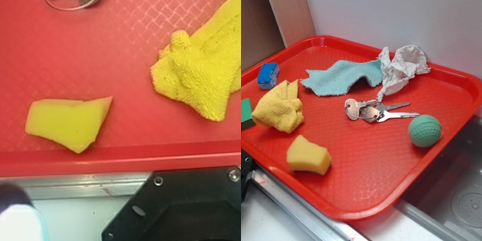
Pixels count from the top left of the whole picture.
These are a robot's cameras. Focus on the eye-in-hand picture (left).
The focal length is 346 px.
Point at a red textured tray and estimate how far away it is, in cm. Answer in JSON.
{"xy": [167, 150], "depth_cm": 27.4}
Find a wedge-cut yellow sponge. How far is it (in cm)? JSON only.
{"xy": [68, 122], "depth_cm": 26.6}
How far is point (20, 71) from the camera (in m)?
0.283
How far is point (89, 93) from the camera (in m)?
0.283
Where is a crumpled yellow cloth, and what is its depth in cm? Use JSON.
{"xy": [212, 60], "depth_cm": 27.1}
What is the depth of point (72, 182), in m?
0.280
